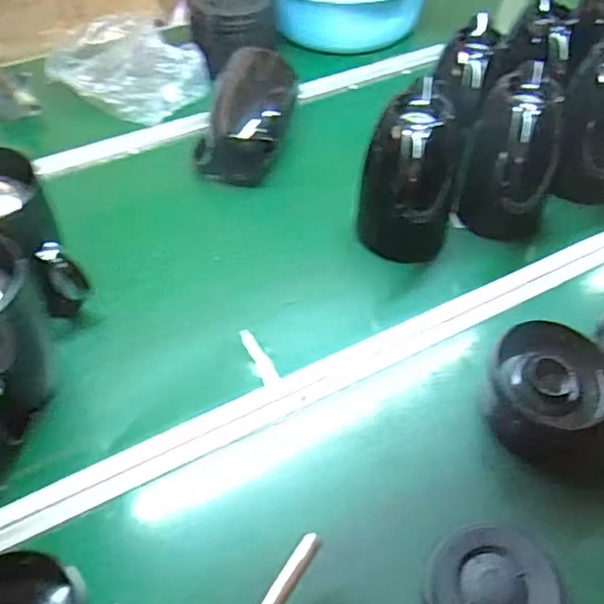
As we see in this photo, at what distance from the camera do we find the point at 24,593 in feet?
1.798

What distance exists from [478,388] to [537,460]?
3.84 inches

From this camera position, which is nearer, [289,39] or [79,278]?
[79,278]

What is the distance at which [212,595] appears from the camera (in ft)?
1.817

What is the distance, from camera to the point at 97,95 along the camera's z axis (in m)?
1.061

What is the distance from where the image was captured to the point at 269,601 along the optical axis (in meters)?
0.495

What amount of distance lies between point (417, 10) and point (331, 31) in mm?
182

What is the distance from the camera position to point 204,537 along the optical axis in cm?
58.8

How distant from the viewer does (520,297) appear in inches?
30.03

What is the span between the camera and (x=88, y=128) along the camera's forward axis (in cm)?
108.0

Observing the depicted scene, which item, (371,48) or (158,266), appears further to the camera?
(371,48)

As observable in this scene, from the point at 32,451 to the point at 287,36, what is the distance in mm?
993

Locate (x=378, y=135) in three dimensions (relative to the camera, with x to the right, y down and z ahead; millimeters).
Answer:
(94, -204, 732)

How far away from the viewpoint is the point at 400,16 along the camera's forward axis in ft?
3.981

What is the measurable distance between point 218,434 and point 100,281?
0.960 ft

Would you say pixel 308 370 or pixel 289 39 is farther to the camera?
pixel 289 39

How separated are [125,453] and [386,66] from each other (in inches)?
33.98

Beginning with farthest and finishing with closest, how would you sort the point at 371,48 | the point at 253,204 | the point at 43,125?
the point at 371,48 > the point at 43,125 > the point at 253,204

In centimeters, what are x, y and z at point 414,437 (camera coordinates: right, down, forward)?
(11.9, 14.3, 63.8)

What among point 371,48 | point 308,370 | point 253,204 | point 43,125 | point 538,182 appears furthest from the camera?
point 371,48

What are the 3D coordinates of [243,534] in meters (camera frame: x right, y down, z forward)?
(-0.057, 0.225, 0.590)

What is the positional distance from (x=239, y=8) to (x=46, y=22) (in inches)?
28.74

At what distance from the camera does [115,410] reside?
27.40 inches
